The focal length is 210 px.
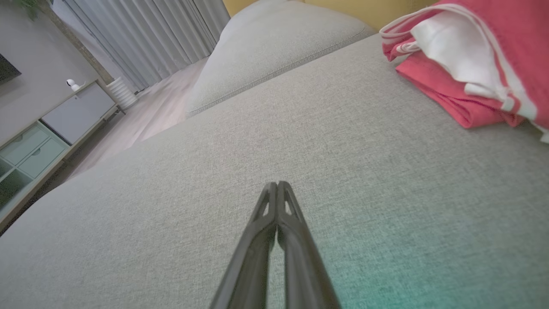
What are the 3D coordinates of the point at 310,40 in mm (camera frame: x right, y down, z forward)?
(87, -318, 509)

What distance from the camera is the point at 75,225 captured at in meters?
0.260

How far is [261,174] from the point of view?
18.4cm

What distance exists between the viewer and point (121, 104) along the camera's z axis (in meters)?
2.785

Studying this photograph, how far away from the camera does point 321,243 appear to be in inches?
5.05

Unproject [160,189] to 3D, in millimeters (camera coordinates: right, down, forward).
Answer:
(-126, 20, 232)

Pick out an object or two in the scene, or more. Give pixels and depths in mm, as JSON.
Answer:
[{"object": "garment", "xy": [472, 64], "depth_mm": 142}, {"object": "low cabinet", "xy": [47, 141], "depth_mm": 1732}]

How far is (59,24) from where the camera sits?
7.473 ft

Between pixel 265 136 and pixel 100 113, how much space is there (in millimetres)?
2933

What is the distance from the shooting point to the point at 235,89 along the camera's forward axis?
53.5 cm

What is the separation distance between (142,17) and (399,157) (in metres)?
4.010

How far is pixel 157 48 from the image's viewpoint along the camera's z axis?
10.369 feet

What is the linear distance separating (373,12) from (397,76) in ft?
1.484

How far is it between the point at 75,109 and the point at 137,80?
65.79 inches

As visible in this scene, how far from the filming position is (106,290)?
169mm

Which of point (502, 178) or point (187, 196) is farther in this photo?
point (187, 196)

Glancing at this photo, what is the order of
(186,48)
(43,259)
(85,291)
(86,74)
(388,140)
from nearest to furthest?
(388,140) < (85,291) < (43,259) < (86,74) < (186,48)

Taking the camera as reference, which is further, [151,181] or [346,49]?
[346,49]
